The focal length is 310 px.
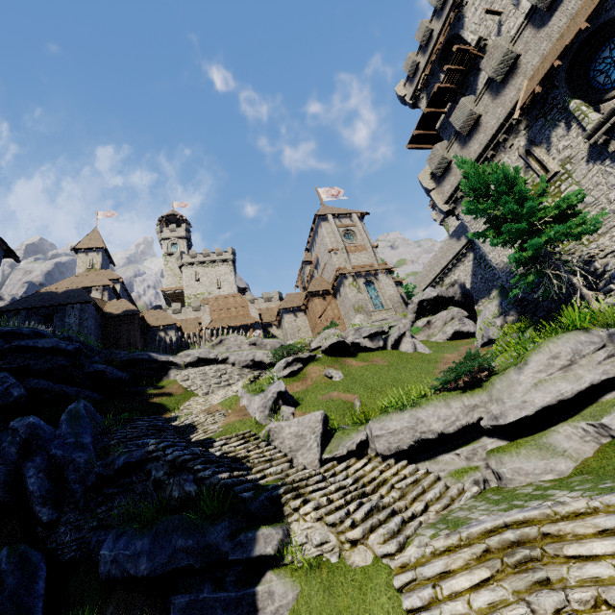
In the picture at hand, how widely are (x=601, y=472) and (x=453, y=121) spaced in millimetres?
20733

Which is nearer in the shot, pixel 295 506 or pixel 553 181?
pixel 295 506

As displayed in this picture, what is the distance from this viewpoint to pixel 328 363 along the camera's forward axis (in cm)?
1898

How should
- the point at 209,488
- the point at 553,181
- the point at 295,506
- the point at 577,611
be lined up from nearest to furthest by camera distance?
the point at 577,611 < the point at 295,506 < the point at 209,488 < the point at 553,181

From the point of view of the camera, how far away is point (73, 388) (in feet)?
55.6

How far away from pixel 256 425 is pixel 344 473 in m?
4.90

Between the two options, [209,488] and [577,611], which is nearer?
[577,611]

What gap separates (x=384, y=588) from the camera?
540 cm

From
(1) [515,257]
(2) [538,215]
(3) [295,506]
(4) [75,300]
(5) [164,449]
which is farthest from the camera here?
(4) [75,300]

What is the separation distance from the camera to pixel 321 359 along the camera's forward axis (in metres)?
19.3

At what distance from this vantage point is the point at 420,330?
2559cm

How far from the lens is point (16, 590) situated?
7.41 metres

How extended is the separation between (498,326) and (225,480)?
17.0 m

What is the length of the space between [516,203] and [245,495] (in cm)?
1486

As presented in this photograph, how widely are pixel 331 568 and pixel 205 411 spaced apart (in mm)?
10468

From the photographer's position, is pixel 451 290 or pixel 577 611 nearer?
pixel 577 611

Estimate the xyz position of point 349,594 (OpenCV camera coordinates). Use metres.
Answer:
(0.77, 5.32, 5.70)

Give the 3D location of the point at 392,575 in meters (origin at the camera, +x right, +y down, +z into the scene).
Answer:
(1.53, 4.82, 5.54)

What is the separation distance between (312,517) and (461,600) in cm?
331

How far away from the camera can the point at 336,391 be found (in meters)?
15.4

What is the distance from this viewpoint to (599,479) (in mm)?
6004

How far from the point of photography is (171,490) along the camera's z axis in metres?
8.56

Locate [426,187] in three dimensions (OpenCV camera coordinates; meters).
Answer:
(8.90, -8.97, 23.06)
